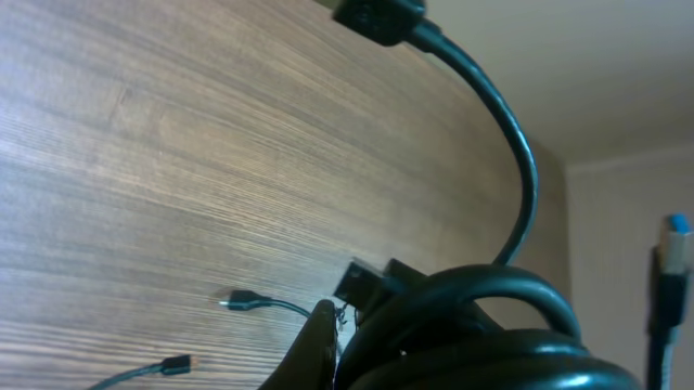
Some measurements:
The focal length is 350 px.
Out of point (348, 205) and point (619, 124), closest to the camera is point (348, 205).
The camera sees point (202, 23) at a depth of 40.2 cm.
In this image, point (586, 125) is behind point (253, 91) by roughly 32.6 cm.
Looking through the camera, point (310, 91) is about 47.7 cm away.
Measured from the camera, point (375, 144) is 53.2 cm away.
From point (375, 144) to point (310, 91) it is 12.6 cm.
